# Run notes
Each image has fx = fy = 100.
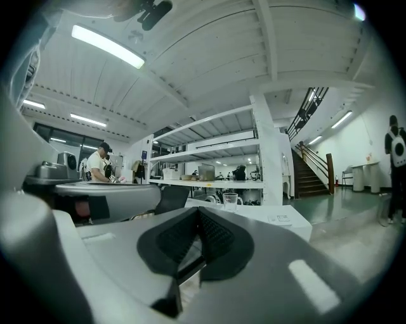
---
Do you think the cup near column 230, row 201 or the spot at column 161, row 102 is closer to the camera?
The cup near column 230, row 201.
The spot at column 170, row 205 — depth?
Around 1.0m.
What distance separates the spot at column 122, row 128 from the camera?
Around 3.0m.
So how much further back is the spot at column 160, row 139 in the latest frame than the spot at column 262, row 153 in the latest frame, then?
Around 1.0m.
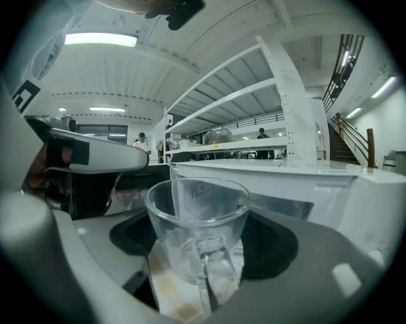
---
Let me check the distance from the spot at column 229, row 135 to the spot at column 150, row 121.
Around 4.7m.
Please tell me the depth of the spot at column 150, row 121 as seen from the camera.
Around 4.4m.
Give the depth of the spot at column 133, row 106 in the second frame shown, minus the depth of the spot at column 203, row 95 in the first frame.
1.0m.
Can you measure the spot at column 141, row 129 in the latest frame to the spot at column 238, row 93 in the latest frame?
Around 5.0m.
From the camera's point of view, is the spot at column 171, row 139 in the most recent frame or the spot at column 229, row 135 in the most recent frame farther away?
The spot at column 171, row 139 in the most recent frame.
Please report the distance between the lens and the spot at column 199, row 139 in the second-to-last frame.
Around 1.9m.
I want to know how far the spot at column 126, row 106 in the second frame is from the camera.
Around 2.7m.
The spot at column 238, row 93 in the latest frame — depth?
Around 0.6m.
